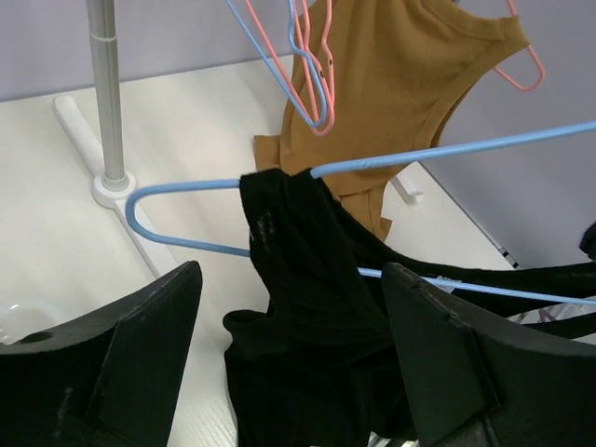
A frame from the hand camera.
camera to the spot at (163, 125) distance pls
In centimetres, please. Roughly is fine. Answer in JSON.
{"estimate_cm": 63}
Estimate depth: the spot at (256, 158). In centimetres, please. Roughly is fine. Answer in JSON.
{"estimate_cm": 66}
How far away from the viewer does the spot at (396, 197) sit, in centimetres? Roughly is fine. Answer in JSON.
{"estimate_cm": 73}
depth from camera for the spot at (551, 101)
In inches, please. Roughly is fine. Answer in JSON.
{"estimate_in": 25}
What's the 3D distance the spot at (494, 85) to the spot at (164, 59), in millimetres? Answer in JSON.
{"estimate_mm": 639}
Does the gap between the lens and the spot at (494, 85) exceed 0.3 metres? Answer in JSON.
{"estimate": true}
